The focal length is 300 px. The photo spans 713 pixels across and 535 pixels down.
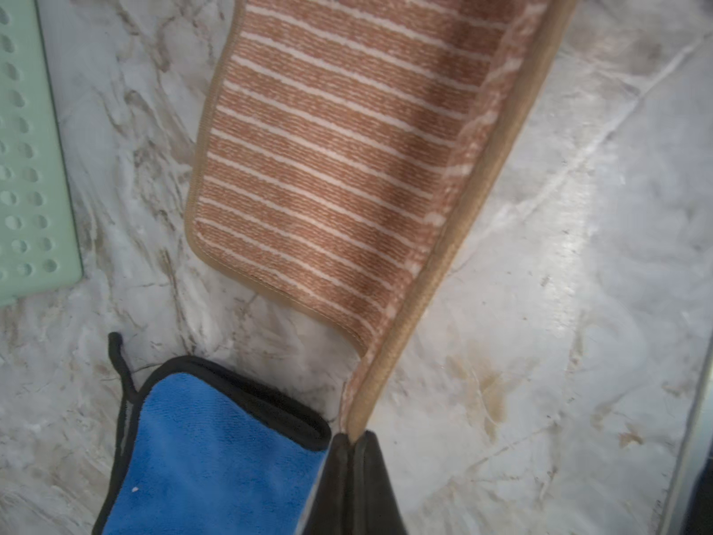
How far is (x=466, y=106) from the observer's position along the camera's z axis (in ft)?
0.510

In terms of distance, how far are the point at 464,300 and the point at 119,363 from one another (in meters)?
0.258

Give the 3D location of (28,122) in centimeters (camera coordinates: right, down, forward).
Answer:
(-21.3, -8.9, 19.7)

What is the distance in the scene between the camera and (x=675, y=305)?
151 mm

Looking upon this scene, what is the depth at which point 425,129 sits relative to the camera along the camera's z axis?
0.162 meters

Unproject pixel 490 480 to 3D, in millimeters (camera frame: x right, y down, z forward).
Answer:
(86, 128, 189)

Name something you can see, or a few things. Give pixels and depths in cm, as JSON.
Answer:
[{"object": "blue cloth", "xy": [211, 444], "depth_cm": 20.9}, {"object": "dishcloth", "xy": [326, 162], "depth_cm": 17.6}]

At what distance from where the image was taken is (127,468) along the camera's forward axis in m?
0.227

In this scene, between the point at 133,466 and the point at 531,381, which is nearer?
the point at 531,381

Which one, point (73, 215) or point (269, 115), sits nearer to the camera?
point (269, 115)

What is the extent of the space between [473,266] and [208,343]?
191 millimetres

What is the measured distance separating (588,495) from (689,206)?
0.530 ft

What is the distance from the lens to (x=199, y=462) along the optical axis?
215 mm

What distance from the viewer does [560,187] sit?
0.504ft

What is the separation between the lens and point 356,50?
0.162 meters

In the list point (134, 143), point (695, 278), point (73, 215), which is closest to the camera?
point (695, 278)

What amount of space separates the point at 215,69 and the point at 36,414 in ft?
1.112

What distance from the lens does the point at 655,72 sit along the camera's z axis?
0.451 feet
